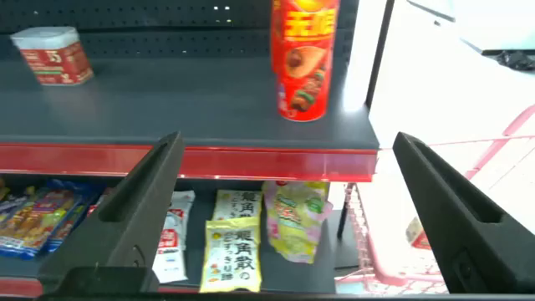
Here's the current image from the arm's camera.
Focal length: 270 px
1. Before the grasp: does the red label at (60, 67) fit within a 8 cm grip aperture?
yes
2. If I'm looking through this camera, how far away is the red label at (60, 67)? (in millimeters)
451 mm
